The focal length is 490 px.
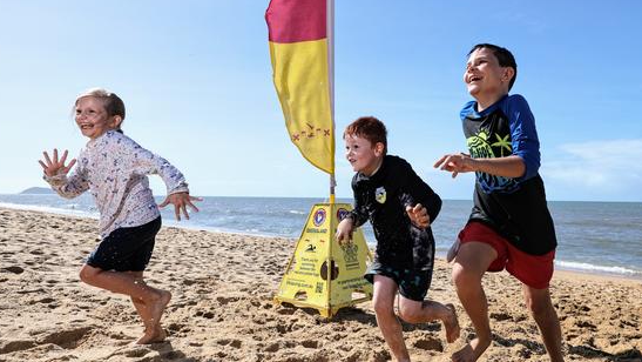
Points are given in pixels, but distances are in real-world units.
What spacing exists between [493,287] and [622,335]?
2.97 m

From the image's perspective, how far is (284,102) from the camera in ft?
14.7

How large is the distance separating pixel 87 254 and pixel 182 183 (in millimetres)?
5654

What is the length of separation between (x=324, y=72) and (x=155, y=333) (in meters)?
2.50

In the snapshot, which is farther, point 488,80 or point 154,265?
point 154,265

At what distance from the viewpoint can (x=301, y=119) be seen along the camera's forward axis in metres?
4.40

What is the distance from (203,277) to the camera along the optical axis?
6.19 meters

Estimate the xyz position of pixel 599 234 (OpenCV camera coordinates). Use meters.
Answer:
(12.35, 2.37, 21.40)

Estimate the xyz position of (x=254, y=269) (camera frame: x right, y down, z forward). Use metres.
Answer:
(-1.03, 1.37, 7.50)

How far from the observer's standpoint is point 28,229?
10846 mm

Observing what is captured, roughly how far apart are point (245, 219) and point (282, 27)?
1043 inches

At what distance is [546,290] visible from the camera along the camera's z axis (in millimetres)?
2592

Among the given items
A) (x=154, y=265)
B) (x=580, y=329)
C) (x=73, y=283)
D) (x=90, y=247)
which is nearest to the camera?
(x=580, y=329)

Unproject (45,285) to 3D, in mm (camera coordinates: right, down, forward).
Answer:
(-2857, 1076, 5051)

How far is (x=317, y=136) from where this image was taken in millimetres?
4316

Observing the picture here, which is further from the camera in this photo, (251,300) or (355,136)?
(251,300)

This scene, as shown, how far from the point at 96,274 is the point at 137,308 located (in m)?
0.36

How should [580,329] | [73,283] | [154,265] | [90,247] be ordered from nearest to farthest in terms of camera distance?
[580,329] → [73,283] → [154,265] → [90,247]

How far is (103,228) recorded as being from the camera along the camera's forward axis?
3.25 meters

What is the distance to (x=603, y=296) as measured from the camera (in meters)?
6.36

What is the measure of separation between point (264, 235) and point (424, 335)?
15138mm

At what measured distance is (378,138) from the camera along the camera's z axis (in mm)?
2858

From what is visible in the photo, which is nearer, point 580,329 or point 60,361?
point 60,361
